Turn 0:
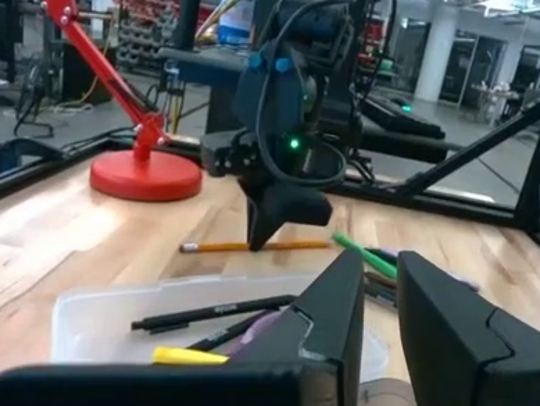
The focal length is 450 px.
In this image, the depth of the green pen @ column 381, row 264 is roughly 21.0 inches.
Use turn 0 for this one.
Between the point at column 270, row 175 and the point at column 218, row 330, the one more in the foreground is the point at column 218, row 330.
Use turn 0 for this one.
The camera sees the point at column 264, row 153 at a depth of 17.0 inches.
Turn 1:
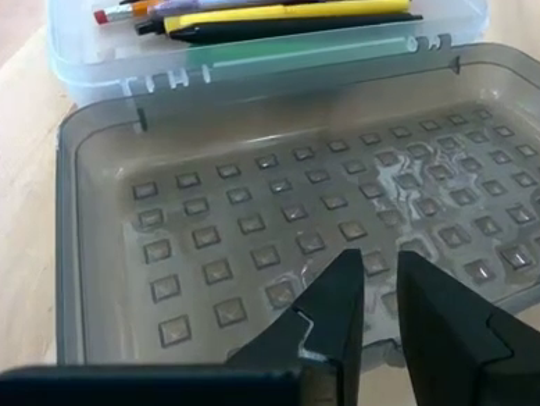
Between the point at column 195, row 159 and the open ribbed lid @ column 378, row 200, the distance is 3.2 inches.
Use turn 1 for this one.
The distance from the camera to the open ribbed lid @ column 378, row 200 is 7.2 inches.
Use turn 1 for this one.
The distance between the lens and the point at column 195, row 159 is 7.9 inches.
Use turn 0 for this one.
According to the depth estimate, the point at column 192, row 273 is 18.8 inches from the camera.
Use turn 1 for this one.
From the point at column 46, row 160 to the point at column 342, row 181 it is 5.3 inches.
